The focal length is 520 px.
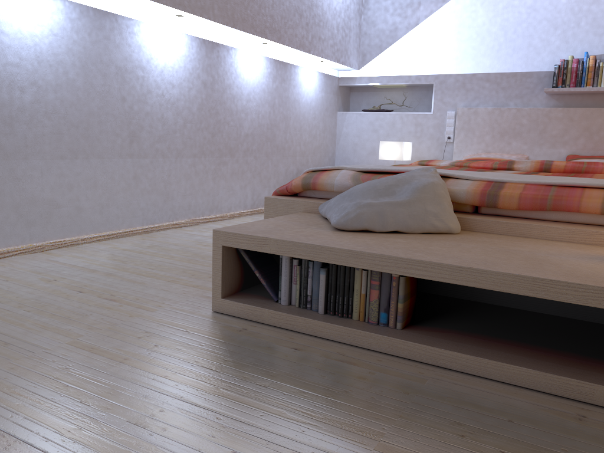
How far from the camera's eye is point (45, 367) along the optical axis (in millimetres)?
1406

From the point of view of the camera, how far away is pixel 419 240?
1.79 m

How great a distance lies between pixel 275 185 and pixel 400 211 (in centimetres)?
282

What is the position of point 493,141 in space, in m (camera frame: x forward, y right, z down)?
(4.72, 1.73, -0.77)

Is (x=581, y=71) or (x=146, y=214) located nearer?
(x=146, y=214)

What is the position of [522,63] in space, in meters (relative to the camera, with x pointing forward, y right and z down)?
(4.62, 1.95, -1.44)

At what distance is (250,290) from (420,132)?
3622 mm

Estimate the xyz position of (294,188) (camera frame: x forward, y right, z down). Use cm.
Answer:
(251, -4, -18)

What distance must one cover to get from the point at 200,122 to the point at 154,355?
2502 millimetres

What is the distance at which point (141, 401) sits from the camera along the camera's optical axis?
125cm

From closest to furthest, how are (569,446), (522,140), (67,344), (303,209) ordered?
(569,446), (67,344), (303,209), (522,140)

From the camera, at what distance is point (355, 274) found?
1691 mm

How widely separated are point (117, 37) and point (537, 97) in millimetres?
3505

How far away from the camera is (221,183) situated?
4.01m

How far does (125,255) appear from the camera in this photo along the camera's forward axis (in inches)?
108

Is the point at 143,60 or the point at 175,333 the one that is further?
the point at 143,60

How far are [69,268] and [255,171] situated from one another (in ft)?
7.14

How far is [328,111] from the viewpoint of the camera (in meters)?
5.39

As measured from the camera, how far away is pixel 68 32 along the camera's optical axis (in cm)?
276

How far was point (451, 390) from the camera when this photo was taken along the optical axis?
1.37 meters

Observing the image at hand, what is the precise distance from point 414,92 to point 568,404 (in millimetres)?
4541

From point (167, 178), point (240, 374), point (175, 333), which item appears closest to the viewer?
point (240, 374)

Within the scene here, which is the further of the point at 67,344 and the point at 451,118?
the point at 451,118
